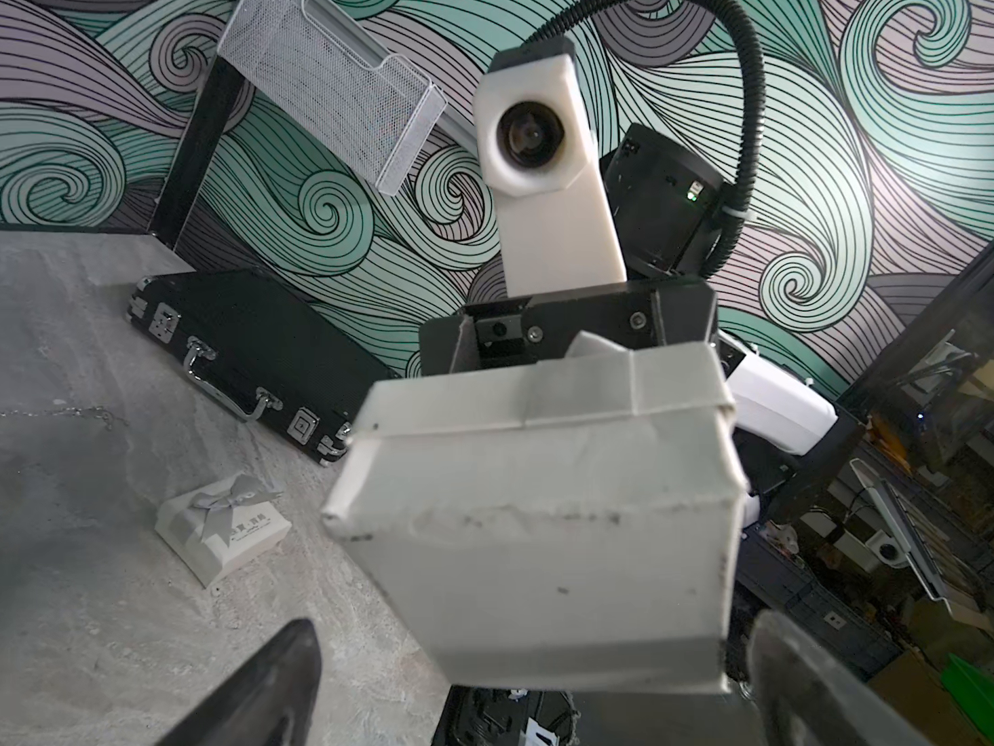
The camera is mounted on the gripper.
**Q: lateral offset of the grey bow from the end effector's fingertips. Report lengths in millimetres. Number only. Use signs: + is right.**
-276

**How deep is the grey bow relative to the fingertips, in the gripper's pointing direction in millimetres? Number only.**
247

